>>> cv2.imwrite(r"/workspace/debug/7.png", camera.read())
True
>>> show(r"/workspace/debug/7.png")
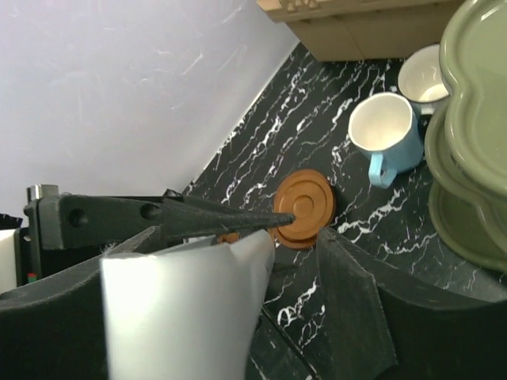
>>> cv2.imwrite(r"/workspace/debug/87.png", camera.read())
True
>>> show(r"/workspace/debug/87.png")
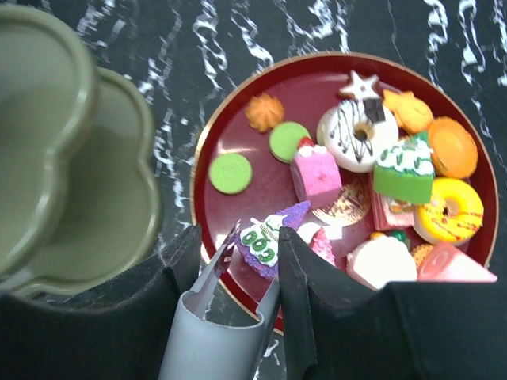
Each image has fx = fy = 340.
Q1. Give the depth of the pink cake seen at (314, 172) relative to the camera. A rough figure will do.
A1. Approximately 30 centimeters.

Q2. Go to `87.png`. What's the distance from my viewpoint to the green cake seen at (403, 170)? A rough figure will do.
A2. It's roughly 28 centimeters from the lens.

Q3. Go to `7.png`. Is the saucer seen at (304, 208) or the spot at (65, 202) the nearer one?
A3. The spot at (65, 202) is closer.

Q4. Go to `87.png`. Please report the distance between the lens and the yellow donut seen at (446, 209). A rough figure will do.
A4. Somewhere near 33 centimeters.

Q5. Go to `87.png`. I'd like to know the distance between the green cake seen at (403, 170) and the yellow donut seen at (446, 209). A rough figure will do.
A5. Looks like 9 centimeters.

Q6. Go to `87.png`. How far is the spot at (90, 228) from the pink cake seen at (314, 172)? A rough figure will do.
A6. Approximately 23 centimeters.

